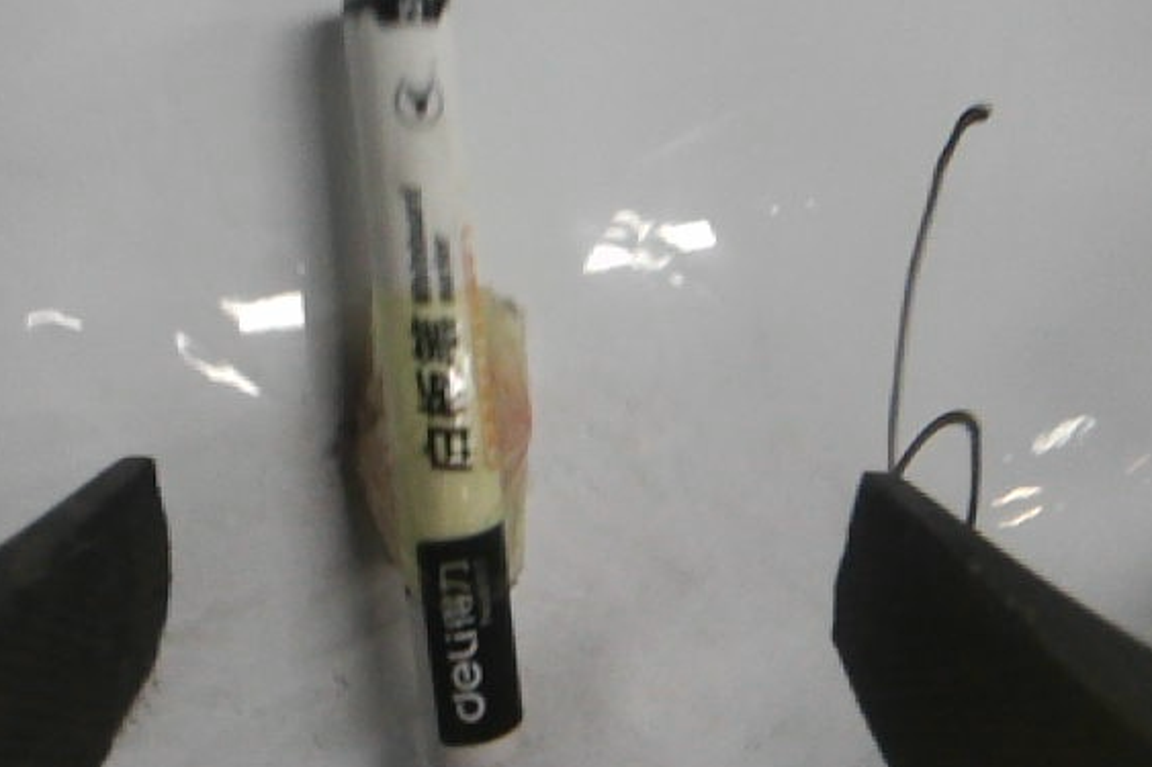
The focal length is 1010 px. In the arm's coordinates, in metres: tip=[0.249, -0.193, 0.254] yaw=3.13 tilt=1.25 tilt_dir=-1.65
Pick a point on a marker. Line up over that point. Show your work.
Marker: pixel (432, 416)
Spot straight below the gripper: (449, 677)
Gap right in the picture ~ -0.008 m
Gap up in the picture ~ 0.023 m
Picture right, in the arm's axes = (cos(yaw), sin(yaw)) = (cos(3.13), sin(3.13)) = (-1.000, 0.012)
Picture up, in the arm's axes = (-sin(yaw), cos(yaw)) = (-0.012, -1.000)
Move = gap right * picture right + gap up * picture up = -0.008 * (-1.000, 0.012) + 0.023 * (-0.012, -1.000) = (0.008, -0.023) m
Goal = tip + move = (0.249, -0.193) + (0.008, -0.023) = (0.257, -0.216) m
Distance to move = sqrt(0.008**2 + (-0.023)**2) = 0.024 m
Already lined up (within 0.02 m)? 0.024 >= 0.02, so no
